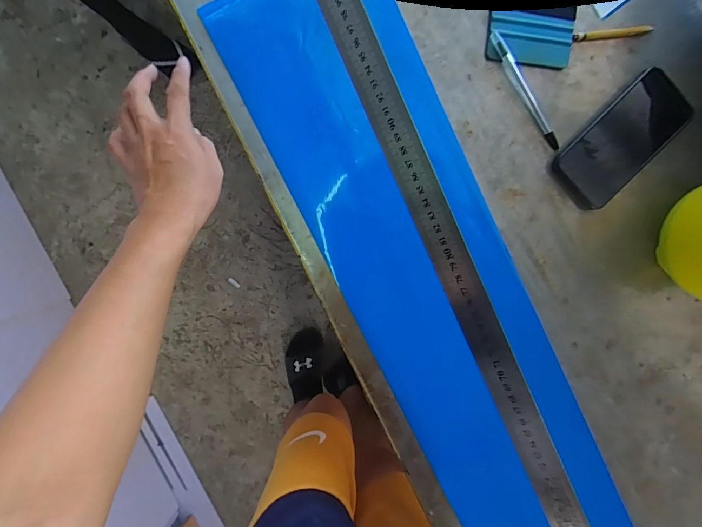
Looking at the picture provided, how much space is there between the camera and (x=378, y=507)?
0.618m

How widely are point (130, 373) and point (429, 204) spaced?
0.252m

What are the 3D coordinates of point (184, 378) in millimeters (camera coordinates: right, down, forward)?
(-502, 347, 1181)

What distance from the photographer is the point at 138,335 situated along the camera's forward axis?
30.5cm

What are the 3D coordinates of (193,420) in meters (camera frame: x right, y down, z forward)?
(-0.482, 0.480, 1.199)

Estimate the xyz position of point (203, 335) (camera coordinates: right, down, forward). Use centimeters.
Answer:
(-44.5, 21.8, 118.0)

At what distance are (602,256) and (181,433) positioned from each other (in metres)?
1.215

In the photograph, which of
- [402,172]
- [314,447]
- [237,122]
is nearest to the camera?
[402,172]

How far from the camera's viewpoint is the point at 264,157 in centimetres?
44.3

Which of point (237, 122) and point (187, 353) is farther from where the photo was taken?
point (187, 353)

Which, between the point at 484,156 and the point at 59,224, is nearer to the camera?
the point at 484,156

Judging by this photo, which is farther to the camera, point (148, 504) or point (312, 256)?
point (148, 504)

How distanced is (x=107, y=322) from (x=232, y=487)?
1148 millimetres

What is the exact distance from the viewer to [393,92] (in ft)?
0.886

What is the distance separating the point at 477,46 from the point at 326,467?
1.997ft

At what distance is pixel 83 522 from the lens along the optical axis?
0.242m

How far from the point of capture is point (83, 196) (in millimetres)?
1118

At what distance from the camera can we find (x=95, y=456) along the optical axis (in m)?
0.257

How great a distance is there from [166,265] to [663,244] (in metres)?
0.529

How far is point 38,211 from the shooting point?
1.117 metres

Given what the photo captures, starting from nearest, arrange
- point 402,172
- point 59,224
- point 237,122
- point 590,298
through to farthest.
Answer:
point 402,172
point 237,122
point 590,298
point 59,224

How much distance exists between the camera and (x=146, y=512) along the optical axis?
3.717 feet

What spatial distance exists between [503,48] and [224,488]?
1.341 m
